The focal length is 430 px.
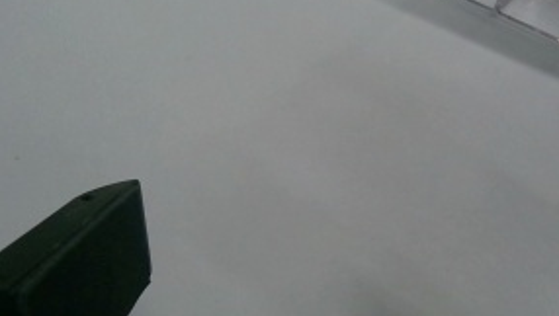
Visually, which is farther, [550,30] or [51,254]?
[550,30]

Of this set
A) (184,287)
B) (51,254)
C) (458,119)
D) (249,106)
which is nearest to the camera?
(51,254)

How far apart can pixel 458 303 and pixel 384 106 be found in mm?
95

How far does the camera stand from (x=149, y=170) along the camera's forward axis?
0.659 ft

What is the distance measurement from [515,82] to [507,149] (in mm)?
39

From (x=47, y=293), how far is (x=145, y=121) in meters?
0.162

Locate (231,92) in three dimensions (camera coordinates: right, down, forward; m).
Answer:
(-0.024, -0.033, 0.219)

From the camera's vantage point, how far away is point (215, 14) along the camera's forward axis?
25.4 cm

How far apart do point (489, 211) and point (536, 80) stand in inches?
3.00

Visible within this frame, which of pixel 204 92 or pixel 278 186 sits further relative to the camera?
pixel 204 92

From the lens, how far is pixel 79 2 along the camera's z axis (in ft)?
0.912

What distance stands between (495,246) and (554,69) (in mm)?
101

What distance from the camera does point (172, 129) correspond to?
0.696 ft

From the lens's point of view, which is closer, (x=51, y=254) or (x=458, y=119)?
(x=51, y=254)

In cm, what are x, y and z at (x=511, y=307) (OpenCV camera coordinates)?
(8.4, 5.5, 14.6)

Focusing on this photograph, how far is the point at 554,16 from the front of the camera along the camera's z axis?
209 millimetres

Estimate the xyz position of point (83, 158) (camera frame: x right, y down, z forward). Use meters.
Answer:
(-0.093, 0.001, 0.211)

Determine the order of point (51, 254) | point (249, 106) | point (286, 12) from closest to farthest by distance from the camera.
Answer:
1. point (51, 254)
2. point (249, 106)
3. point (286, 12)

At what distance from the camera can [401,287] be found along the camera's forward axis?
156 millimetres

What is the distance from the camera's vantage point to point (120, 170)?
204 mm

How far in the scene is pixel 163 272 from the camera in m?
0.174

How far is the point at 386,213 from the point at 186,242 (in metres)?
0.084

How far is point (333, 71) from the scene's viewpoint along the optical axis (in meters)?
0.217
